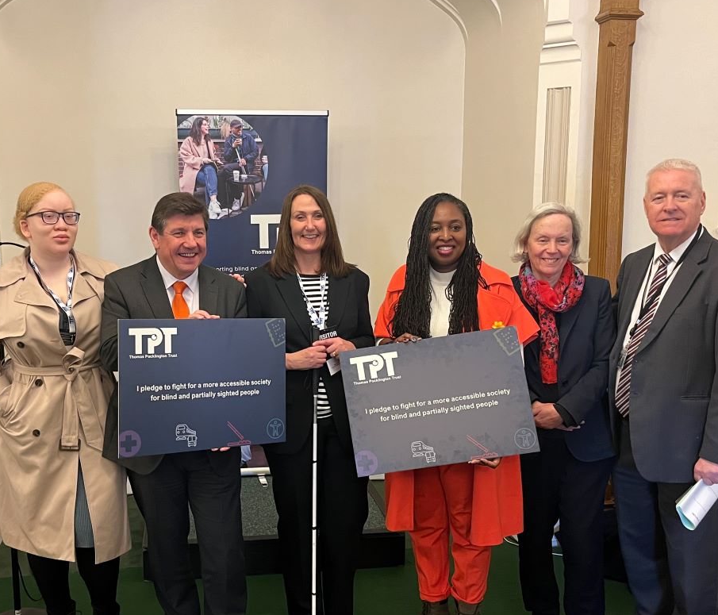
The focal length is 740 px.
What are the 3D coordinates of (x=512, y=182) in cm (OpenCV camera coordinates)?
(83, -67, 409)

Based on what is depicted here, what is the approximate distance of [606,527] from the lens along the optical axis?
341 centimetres

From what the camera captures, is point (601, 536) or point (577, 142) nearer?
point (601, 536)

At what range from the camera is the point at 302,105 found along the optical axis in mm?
4538

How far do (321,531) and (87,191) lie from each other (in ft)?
8.75

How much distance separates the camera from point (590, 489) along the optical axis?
259 cm

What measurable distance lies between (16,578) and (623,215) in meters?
3.20

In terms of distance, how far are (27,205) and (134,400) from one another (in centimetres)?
73

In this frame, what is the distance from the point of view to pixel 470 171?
465 cm

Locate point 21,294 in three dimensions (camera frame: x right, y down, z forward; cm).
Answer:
(-110, -4, 235)

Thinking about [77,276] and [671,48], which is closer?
[77,276]

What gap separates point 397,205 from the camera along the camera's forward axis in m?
4.72

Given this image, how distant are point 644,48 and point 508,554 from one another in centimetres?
256

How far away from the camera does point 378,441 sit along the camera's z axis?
235 cm

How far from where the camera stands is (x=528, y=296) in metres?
2.56

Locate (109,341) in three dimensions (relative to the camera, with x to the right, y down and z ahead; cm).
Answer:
(-80, 11, 232)

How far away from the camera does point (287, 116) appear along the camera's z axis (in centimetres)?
424

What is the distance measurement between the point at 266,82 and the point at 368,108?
637 mm

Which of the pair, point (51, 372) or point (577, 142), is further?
point (577, 142)

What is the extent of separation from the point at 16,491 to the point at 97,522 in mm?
290

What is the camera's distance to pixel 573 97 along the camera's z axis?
12.1ft
